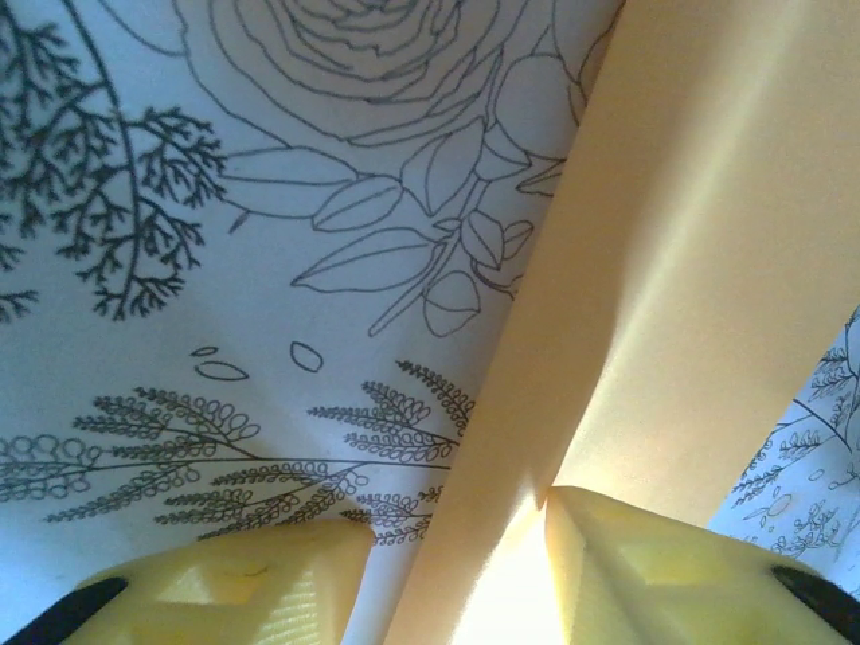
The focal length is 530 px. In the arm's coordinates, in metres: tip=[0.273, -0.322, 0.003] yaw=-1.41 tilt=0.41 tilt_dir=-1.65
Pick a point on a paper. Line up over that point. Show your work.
Paper: at (276, 204)
Going straight down, the gripper lands at: (444, 514)
Gap right in the picture ≈ -0.019 m
Gap up in the picture ≈ 0.060 m
Picture right, in the arm's axes = (cos(yaw), sin(yaw)) = (cos(-1.41), sin(-1.41)) = (0.160, -0.987)
Picture up, in the arm's axes = (-sin(yaw), cos(yaw)) = (0.987, 0.160)
Move = gap right · picture right + gap up · picture up = -0.019 · (0.160, -0.987) + 0.060 · (0.987, 0.160) = (0.056, 0.028) m
Target = tip + move = (0.273, -0.322) + (0.056, 0.028) = (0.329, -0.294) m
Length of the move = √(0.056² + 0.028²) = 0.063 m
Lined up to begin with (within 0.02 m)? 0.063 ≥ 0.02, so no
